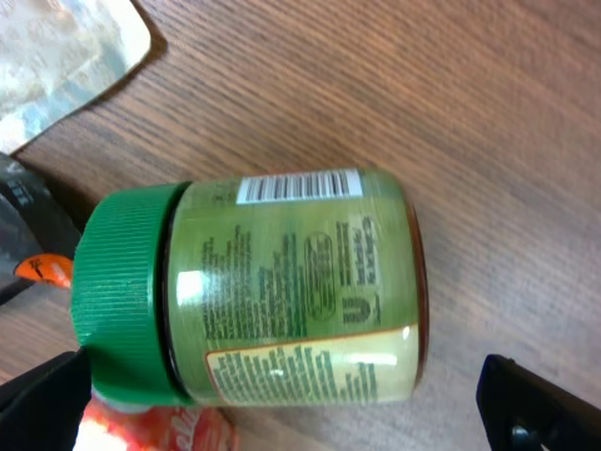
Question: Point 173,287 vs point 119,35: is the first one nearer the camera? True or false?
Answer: true

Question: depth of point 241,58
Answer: Roughly 137 mm.

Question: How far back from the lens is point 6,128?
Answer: 143 mm, roughly.

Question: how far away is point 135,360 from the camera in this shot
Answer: Around 93 mm.

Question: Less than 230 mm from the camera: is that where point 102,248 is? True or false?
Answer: true

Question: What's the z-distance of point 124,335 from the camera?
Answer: Around 91 mm.

